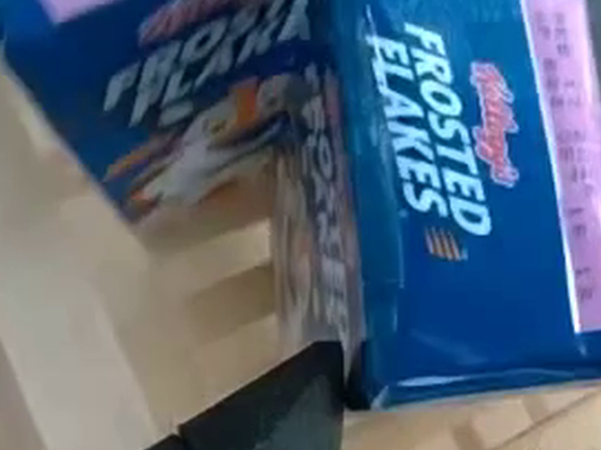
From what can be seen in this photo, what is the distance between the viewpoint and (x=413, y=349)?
96 mm

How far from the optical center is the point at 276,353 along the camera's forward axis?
0.693 ft

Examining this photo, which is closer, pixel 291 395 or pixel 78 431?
pixel 291 395

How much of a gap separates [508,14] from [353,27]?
26 mm

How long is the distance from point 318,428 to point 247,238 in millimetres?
133

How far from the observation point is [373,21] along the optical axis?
110mm

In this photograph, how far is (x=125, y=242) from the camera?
39.0cm

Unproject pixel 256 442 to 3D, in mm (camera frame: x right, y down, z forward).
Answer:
(-4, 21, 73)

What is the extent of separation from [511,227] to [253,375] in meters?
0.12

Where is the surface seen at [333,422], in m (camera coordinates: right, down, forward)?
(0.005, 0.026, 0.094)

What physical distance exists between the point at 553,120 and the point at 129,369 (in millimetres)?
305

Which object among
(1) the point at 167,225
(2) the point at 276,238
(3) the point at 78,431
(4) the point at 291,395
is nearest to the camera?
(4) the point at 291,395

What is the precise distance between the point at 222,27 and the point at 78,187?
0.28 m

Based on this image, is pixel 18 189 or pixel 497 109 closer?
pixel 497 109

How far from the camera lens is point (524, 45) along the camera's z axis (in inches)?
4.37

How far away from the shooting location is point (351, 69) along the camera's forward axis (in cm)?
10.7

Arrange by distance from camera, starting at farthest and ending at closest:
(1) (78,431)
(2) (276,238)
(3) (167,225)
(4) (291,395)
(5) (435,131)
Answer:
(1) (78,431), (3) (167,225), (2) (276,238), (5) (435,131), (4) (291,395)

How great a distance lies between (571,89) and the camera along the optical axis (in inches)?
4.31

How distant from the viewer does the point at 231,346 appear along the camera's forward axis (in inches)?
8.27

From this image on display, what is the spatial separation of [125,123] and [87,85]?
0.064ft

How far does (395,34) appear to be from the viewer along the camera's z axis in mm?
109

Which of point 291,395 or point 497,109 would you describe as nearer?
point 291,395

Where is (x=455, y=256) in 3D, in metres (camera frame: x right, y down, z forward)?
(0.022, 0.004, 0.100)
